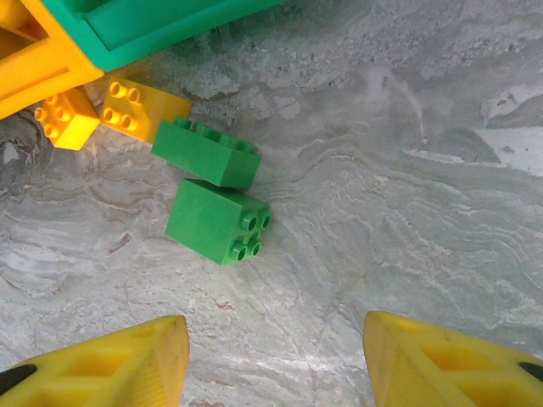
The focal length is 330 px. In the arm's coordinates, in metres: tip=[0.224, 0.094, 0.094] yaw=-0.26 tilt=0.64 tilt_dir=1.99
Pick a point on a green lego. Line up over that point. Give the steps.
Green lego: at (219, 222)
Where the gripper would land: (344, 278)
Error right in the image ≈ -0.051 m
Error up in the image ≈ 0.029 m
Image right, in the arm's axes = (cos(yaw), sin(yaw)) = (cos(-0.26), sin(-0.26)) = (0.966, -0.257)
Image up, in the arm's axes = (-sin(yaw), cos(yaw)) = (0.257, 0.966)
Move = error right × image right + error up × image up = -0.051 × (0.966, -0.257) + 0.029 × (0.257, 0.966) = (-0.042, 0.041) m
Target = tip + move = (0.224, 0.094) + (-0.042, 0.041) = (0.182, 0.135) m
Distance to move = √((-0.042)² + 0.041²) = 0.059 m
Lined up already (within 0.02 m)? 0.059 ≥ 0.02, so no
